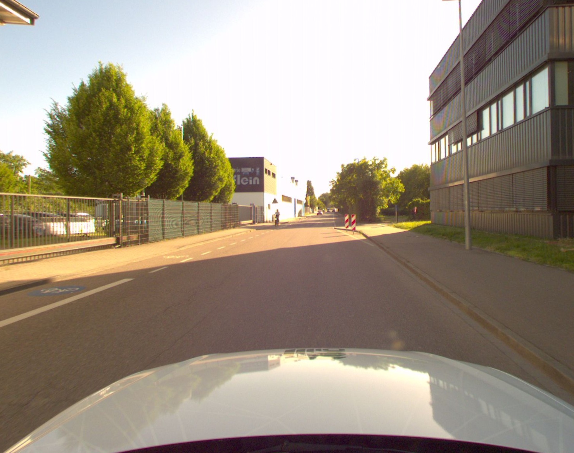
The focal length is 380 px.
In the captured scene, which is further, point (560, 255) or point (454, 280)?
point (560, 255)

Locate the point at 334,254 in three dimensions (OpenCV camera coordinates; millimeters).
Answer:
(1705, 955, 13274)

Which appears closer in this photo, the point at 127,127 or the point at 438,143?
the point at 127,127

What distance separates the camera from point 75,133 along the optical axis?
15.3m

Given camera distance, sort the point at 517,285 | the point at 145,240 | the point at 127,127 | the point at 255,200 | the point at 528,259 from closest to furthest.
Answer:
the point at 517,285 → the point at 528,259 → the point at 127,127 → the point at 145,240 → the point at 255,200

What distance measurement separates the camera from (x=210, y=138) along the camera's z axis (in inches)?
1047

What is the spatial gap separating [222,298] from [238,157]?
41.9 meters

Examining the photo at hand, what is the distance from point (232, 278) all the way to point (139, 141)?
33.2 feet

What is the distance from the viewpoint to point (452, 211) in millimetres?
23114

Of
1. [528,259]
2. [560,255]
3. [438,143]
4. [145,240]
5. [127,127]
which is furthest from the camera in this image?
[438,143]

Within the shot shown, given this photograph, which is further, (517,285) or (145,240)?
(145,240)

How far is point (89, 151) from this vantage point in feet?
50.8

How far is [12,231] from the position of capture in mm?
11097

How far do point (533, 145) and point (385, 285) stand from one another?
1003 cm

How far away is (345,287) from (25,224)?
979 centimetres

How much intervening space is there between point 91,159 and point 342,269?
11.4 metres

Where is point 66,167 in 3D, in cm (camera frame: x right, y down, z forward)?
(-888, -239, 1570)

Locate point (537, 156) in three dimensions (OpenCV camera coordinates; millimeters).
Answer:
(9104, -2521, 13022)

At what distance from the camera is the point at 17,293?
8177 millimetres

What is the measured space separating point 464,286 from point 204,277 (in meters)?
5.75

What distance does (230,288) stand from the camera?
765cm

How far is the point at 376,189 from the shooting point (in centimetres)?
4523

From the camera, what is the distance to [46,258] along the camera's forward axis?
1351 cm
